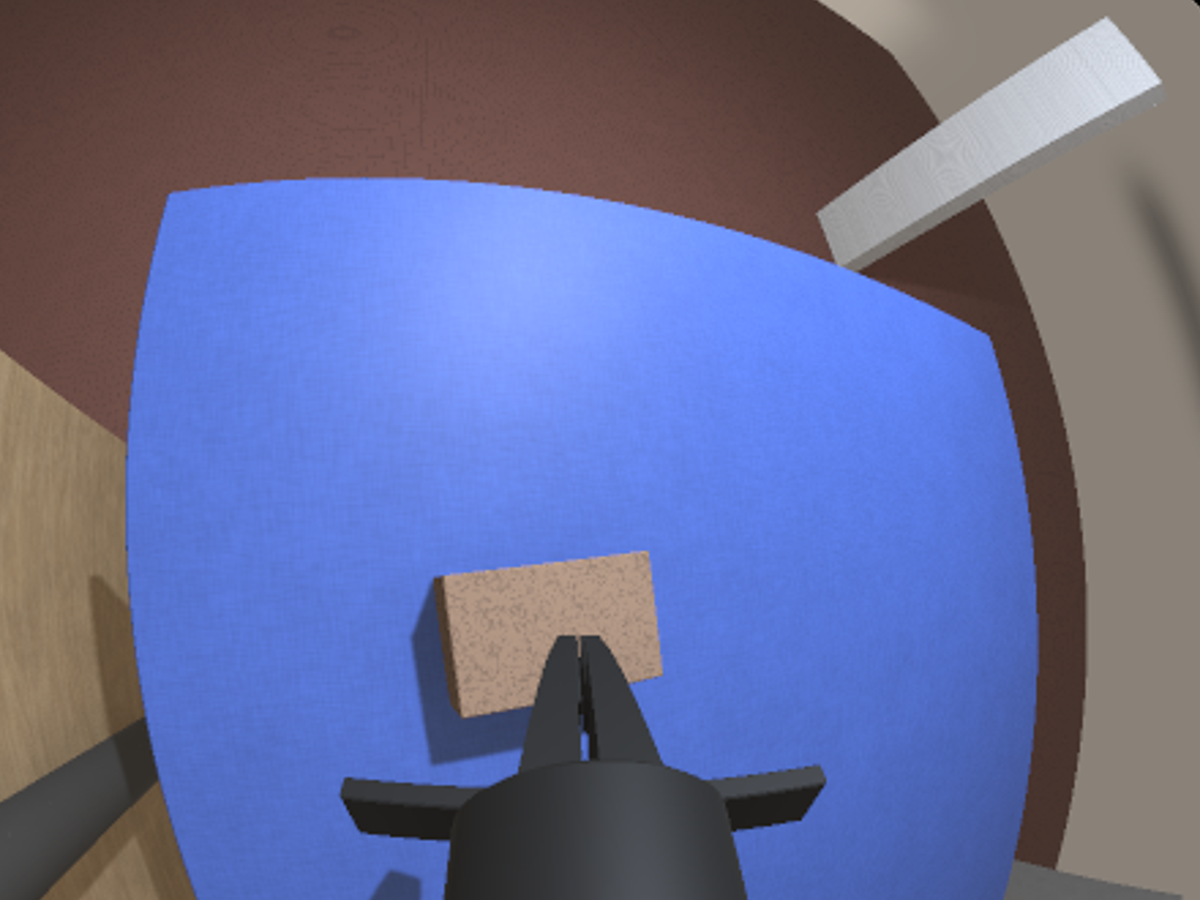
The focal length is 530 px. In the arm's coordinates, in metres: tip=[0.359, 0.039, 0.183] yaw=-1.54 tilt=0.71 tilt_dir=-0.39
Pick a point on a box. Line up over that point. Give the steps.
Box: pixel (527, 620)
Where the gripper would land, going straight down: (495, 630)
Error right in the picture ≈ 0.016 m
Error up in the picture ≈ 0.005 m
Picture right, in the arm's axes = (cos(yaw), sin(yaw)) = (cos(-1.54), sin(-1.54)) = (0.031, -1.000)
Picture up, in the arm's axes = (-sin(yaw), cos(yaw)) = (1.000, 0.031)
Move = error right · picture right + error up · picture up = 0.016 · (0.031, -1.000) + 0.005 · (1.000, 0.031) = (0.005, -0.016) m
New position = tip + move = (0.359, 0.039) + (0.005, -0.016) = (0.364, 0.023) m
Distance to move = √(0.005² + (-0.016)²) = 0.017 m
Already lined up (within 0.02 m)? 0.017 < 0.02, so yes
